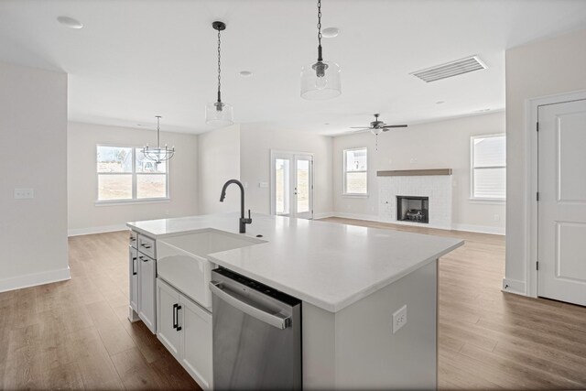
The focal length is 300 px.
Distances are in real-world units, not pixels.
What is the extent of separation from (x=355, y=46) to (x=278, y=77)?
1265 mm

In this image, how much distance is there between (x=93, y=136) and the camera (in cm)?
699

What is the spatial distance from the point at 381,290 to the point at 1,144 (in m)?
4.40

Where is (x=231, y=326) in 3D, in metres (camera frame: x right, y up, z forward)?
(-0.27, -0.58, 1.31)

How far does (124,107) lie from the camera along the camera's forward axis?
555cm

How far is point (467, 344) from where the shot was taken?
221cm

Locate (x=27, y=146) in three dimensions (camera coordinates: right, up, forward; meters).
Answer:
(-3.16, 0.58, 3.54)

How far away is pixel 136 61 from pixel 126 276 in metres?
2.67

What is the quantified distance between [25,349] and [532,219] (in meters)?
4.65

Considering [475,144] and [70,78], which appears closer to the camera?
[70,78]

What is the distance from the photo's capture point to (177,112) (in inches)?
234

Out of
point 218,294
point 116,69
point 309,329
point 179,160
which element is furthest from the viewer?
point 179,160

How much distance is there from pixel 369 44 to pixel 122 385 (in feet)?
11.6

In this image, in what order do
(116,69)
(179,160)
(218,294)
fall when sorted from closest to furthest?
(218,294) → (116,69) → (179,160)

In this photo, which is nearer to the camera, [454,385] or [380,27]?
[454,385]

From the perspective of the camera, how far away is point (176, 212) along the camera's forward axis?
329 inches

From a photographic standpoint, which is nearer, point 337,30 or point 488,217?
point 337,30

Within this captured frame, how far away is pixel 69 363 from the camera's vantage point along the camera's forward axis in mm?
2053

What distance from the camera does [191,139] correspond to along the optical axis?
865 cm

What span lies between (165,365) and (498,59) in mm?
4588

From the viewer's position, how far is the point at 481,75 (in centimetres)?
407

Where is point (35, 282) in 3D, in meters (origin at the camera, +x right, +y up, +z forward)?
(-3.11, -1.05, 3.59)

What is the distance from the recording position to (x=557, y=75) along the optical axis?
293cm
